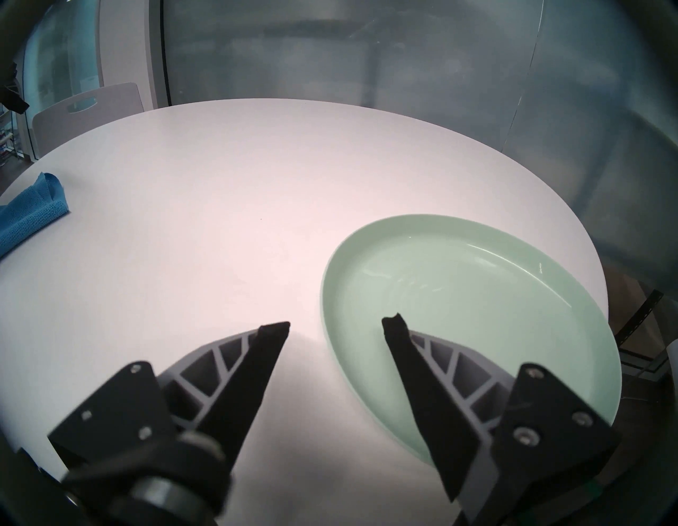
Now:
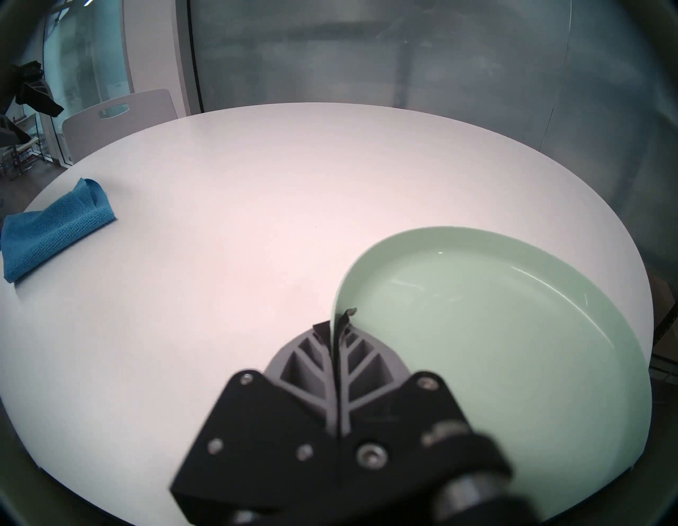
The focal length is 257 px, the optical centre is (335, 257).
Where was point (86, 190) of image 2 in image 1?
[44, 184]
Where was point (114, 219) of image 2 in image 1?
[67, 212]
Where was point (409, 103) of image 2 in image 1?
[376, 103]
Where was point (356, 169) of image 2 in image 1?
[318, 164]
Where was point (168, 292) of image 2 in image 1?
[114, 284]
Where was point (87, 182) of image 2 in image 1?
[46, 176]
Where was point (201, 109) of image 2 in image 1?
[169, 104]
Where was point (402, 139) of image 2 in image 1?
[367, 137]
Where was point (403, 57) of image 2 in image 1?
[373, 57]
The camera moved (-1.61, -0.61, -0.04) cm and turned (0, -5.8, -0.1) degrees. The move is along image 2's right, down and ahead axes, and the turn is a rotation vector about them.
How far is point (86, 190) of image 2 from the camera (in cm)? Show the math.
Match in image 1: (44, 184)
Lens distortion: too large to triangulate
Depth by eye: about 24.1 cm
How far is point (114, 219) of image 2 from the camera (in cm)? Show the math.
Match in image 1: (67, 212)
Lens distortion: too large to triangulate
Depth by eye: about 23.0 cm
